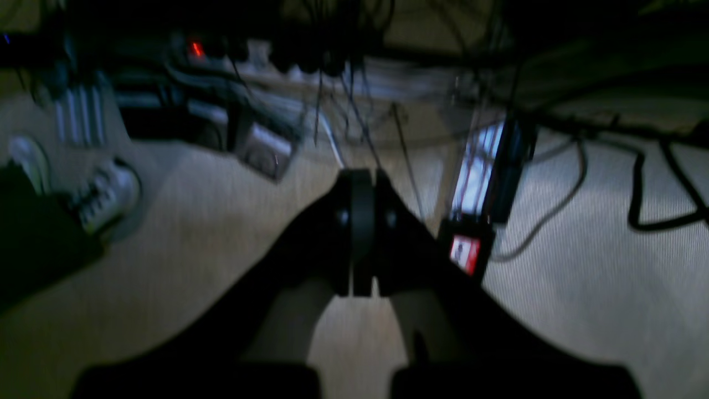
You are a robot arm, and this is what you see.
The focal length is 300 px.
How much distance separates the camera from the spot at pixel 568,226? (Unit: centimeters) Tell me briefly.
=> The z-distance from the camera to the spot at pixel 568,226 is 31.6 centimeters.
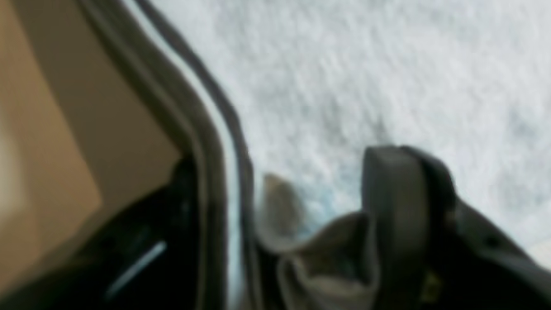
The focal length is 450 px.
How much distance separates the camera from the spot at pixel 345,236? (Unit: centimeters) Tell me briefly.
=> The z-distance from the camera to the spot at pixel 345,236 is 9.1 centimeters.
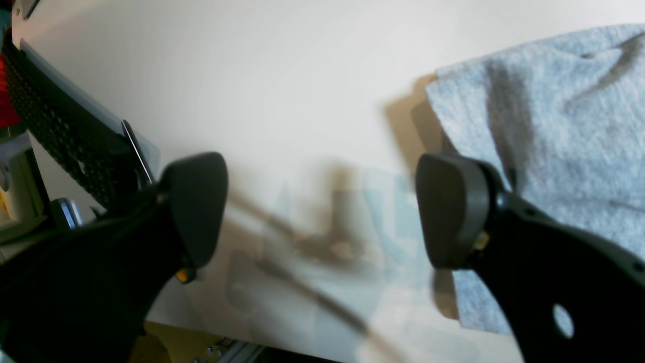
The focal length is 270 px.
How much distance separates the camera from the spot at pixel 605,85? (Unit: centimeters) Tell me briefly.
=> The z-distance from the camera to the spot at pixel 605,85 is 12.5 centimeters.
